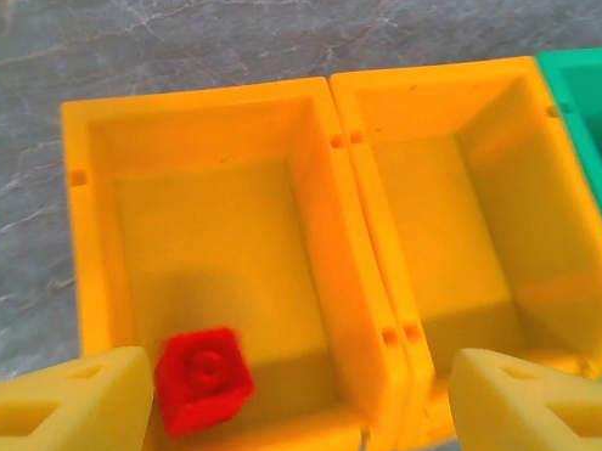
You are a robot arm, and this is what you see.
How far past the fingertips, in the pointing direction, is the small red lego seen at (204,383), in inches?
about 3.1 inches
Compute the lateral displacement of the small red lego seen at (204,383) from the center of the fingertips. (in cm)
left by 4.1 centimeters
